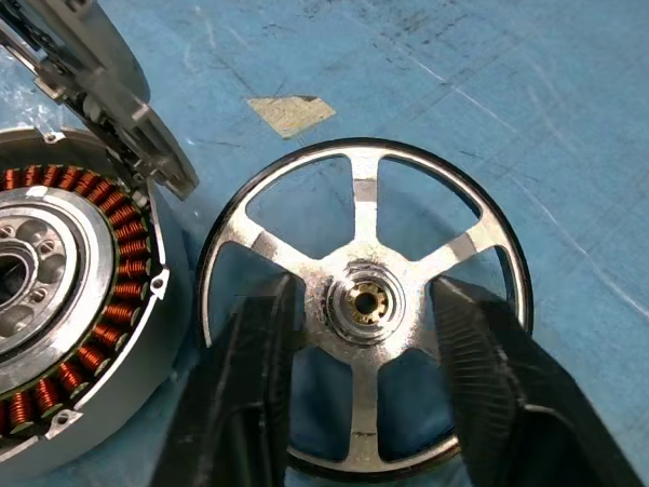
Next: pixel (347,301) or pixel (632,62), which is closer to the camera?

Pixel (347,301).

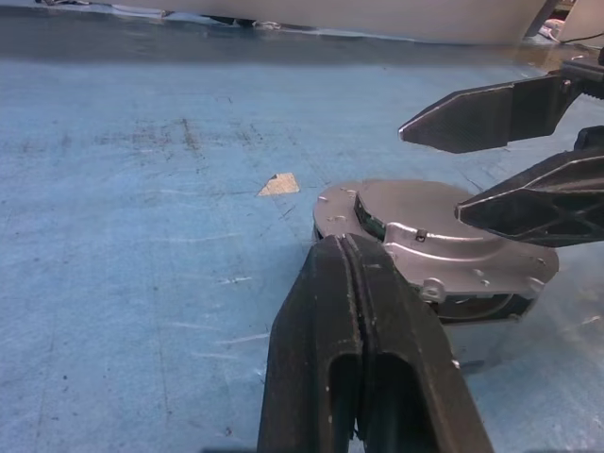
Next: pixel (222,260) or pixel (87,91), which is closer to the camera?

Pixel (222,260).

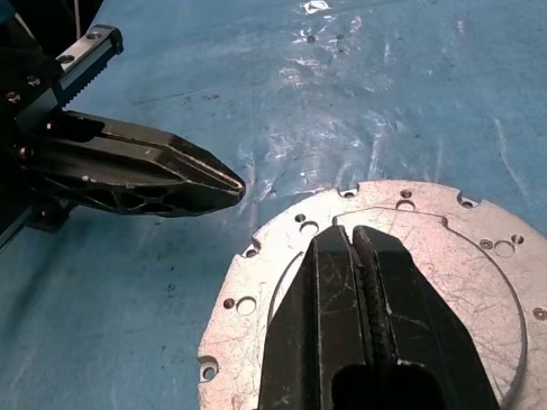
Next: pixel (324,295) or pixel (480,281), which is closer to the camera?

Pixel (324,295).

